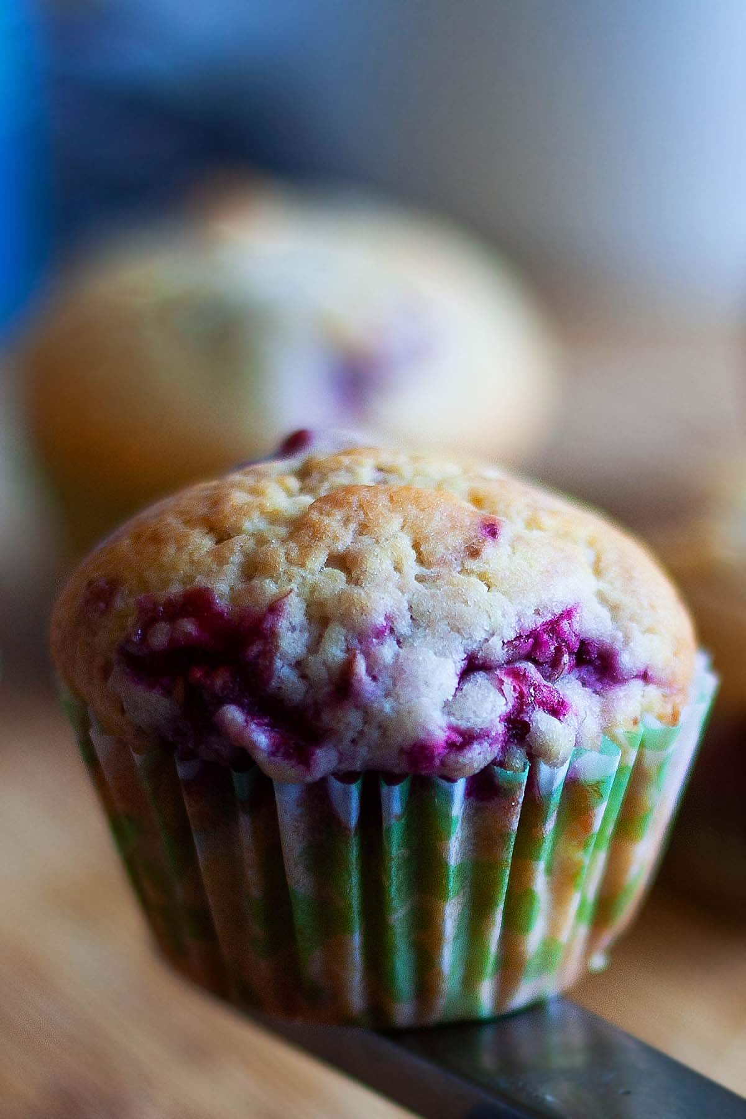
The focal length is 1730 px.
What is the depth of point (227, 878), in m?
0.191
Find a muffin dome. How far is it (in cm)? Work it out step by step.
Location: (370, 621)
Endpoints: (57, 617), (688, 626)
Span in pixels = √((688 − 57)² + (626 − 617)²) = 631 px
Real span ≈ 6.6 cm
Depth = focal length × real span ÷ span in pixels = 1730 × 6.6 ÷ 631 = 18.1 cm
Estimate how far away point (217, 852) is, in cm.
18.9
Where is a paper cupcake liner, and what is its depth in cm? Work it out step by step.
Location: (391, 875)
Endpoints: (137, 884), (656, 861)
Span in pixels = √((656 − 137)² + (884 − 861)²) = 520 px
Real span ≈ 5.7 cm
Depth = focal length × real span ÷ span in pixels = 1730 × 5.7 ÷ 520 = 19.0 cm
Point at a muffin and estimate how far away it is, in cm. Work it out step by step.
Location: (379, 728)
Endpoints: (53, 639), (670, 809)
Span in pixels = √((670 − 53)² + (809 − 639)²) = 640 px
Real span ≈ 6.9 cm
Depth = focal length × real span ÷ span in pixels = 1730 × 6.9 ÷ 640 = 18.7 cm
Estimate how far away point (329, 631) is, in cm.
17.7
